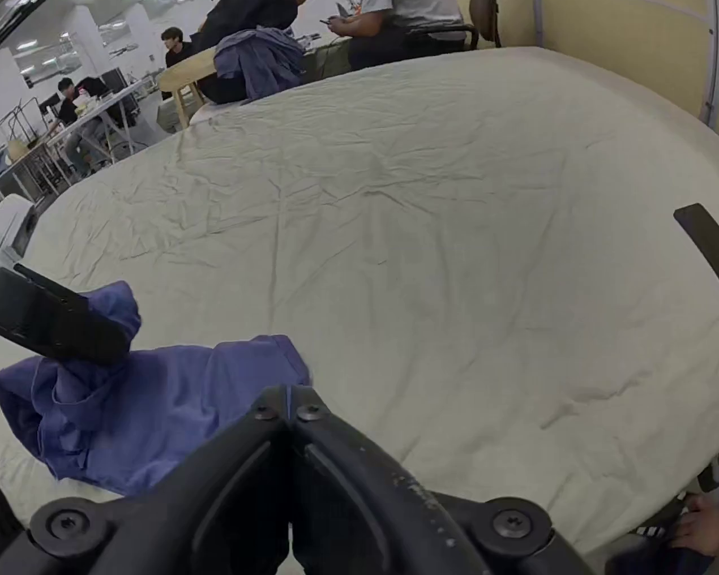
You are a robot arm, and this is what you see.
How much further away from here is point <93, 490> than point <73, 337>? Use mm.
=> 42 mm.
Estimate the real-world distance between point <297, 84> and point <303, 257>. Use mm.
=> 987 mm.
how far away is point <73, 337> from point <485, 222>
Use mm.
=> 395 mm.
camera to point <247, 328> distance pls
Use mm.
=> 308 mm.
